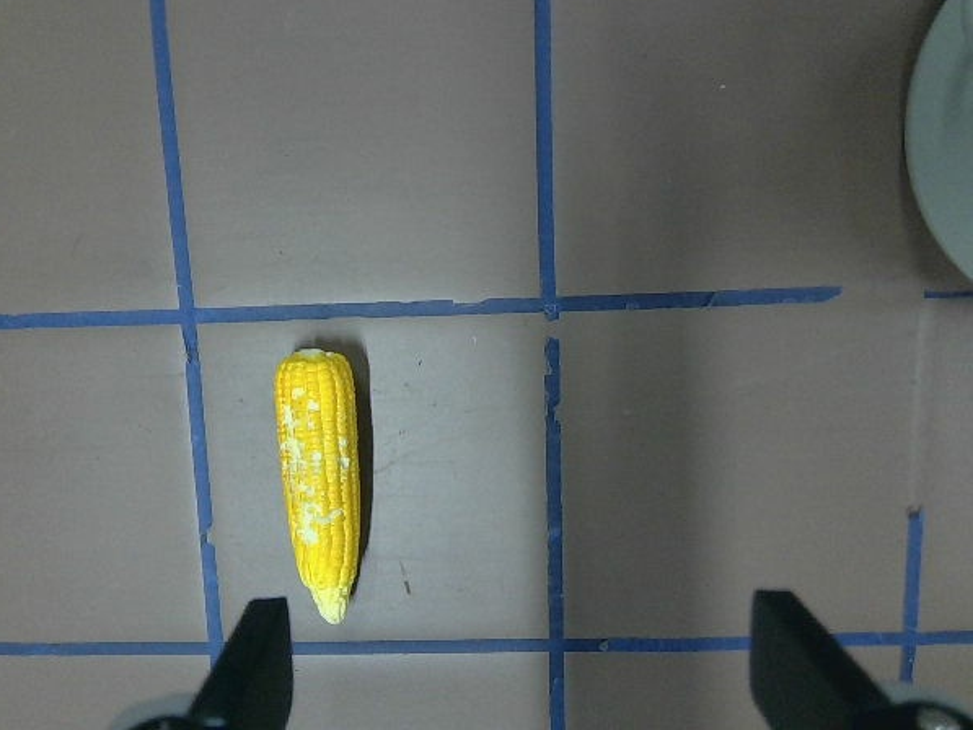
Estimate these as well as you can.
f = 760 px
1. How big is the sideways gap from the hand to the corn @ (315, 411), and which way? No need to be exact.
Left 0.10 m
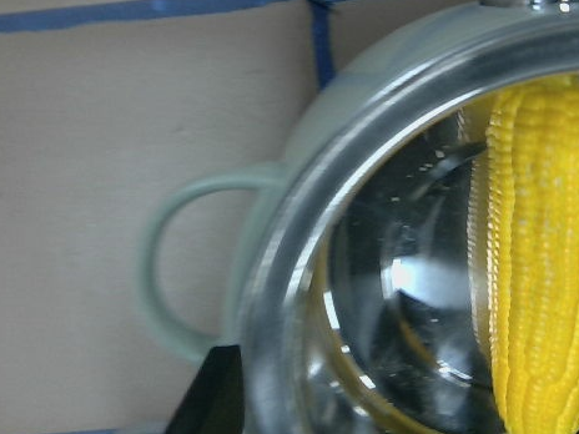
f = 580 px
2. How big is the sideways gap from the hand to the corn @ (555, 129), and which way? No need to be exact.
Right 0.05 m
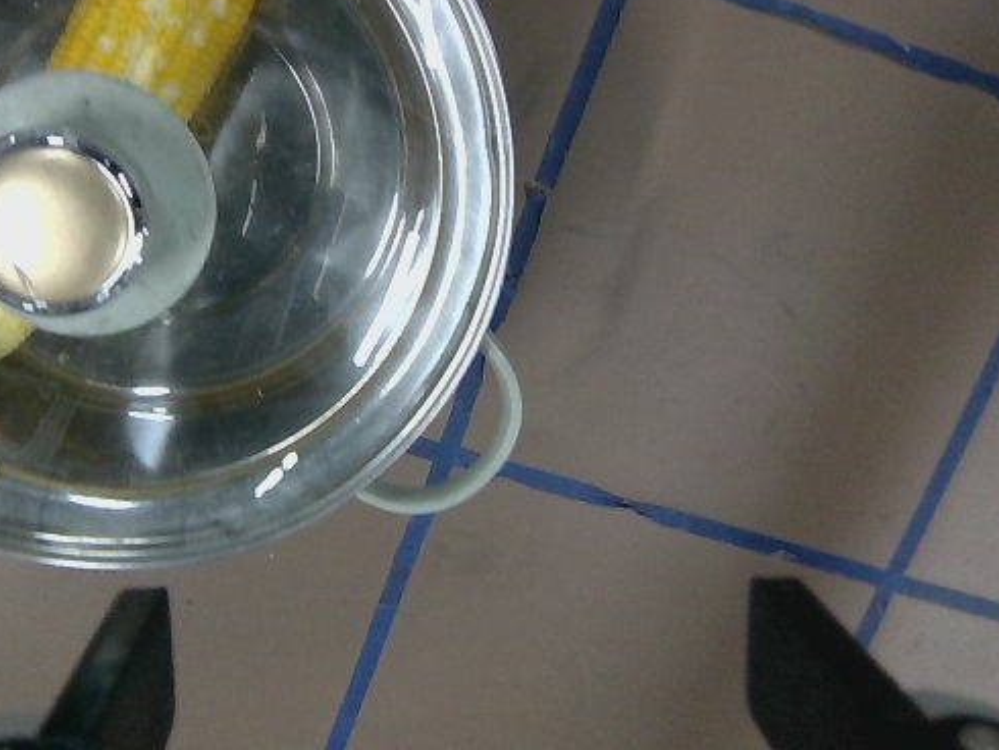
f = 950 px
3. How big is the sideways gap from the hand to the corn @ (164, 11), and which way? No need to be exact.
Left 0.08 m
